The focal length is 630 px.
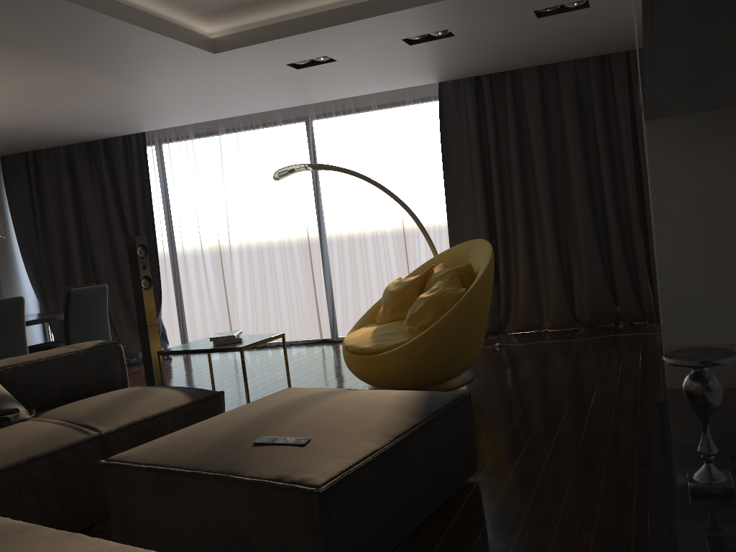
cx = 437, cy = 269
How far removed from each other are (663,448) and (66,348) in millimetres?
3127

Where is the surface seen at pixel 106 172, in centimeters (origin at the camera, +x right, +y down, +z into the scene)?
(-378, -110, 721)

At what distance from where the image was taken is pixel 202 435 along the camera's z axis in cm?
238

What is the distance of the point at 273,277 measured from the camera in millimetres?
7134

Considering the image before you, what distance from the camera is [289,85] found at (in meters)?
5.51

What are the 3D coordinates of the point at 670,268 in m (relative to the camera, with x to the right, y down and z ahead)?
(0.99, -0.01, 2.68)

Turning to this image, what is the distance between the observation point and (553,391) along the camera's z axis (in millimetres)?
4040

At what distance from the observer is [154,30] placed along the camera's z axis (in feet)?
12.8

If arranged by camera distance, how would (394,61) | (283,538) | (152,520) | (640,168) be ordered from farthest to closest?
(640,168) → (394,61) → (152,520) → (283,538)

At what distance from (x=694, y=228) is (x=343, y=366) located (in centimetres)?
365

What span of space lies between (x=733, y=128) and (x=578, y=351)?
287cm

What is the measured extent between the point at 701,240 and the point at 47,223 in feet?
24.8

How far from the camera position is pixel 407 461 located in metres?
2.24

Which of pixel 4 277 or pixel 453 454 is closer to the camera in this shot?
pixel 453 454

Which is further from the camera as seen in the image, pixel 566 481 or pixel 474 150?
pixel 474 150

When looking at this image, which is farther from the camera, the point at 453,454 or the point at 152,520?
the point at 453,454

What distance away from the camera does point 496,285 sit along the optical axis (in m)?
6.31

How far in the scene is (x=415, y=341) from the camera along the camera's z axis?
3.94 metres

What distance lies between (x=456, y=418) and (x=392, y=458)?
1.61ft

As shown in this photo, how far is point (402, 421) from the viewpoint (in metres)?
2.37

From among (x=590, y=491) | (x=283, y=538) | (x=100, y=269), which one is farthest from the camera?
(x=100, y=269)

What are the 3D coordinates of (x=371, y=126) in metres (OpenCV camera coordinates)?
(-0.69, -1.50, 6.66)

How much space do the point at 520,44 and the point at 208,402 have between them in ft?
11.7
